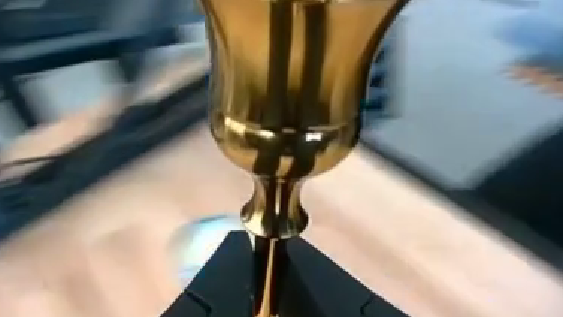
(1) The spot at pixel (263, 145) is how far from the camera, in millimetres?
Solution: Depth: 87 mm.
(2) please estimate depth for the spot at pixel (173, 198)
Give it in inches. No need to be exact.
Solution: Estimated at 21 in.
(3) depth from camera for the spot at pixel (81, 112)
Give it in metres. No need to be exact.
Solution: Estimated at 0.63 m.
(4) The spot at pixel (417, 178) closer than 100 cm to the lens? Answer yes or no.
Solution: Yes
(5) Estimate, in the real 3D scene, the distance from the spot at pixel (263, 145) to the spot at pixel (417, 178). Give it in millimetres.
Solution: It comes to 456 mm.
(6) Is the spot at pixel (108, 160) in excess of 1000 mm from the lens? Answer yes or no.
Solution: No
